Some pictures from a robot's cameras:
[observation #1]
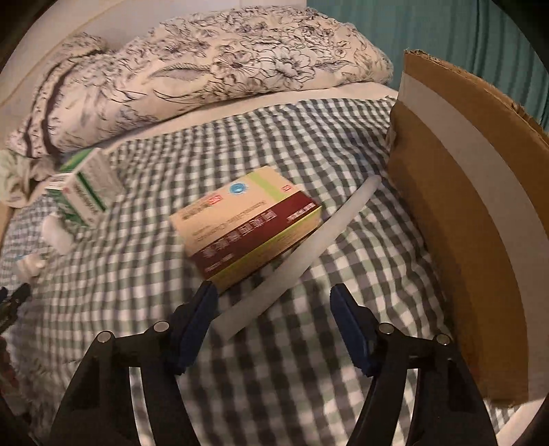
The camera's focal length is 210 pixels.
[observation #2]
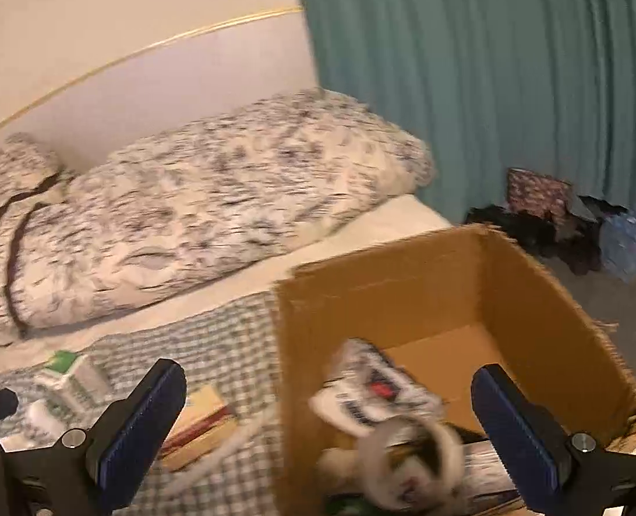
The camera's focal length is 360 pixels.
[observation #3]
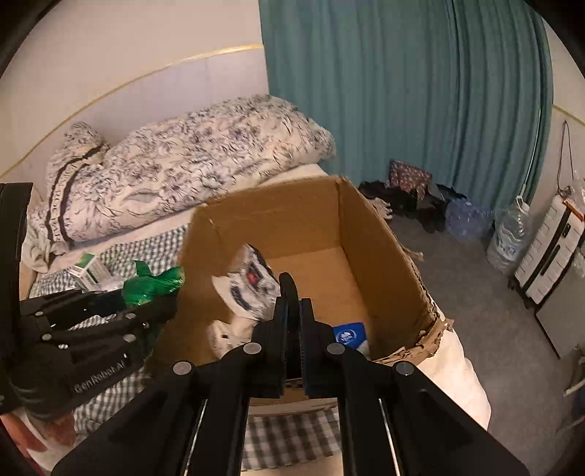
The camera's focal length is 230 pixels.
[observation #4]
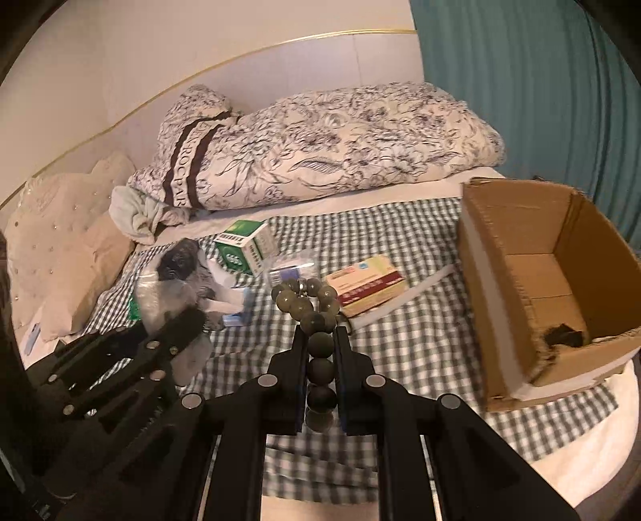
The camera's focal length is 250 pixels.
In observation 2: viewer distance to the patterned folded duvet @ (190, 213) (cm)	66.4
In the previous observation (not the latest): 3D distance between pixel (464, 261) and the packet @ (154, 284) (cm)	154.7
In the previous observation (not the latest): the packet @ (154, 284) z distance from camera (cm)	13.9
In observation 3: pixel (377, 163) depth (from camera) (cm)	160.3
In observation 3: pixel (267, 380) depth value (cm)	6.7
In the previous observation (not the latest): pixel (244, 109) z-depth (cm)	71.9
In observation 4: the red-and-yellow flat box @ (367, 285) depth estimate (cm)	34.9
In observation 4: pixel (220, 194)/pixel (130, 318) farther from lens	pixel (220, 194)
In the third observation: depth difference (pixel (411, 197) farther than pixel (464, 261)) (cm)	35.5
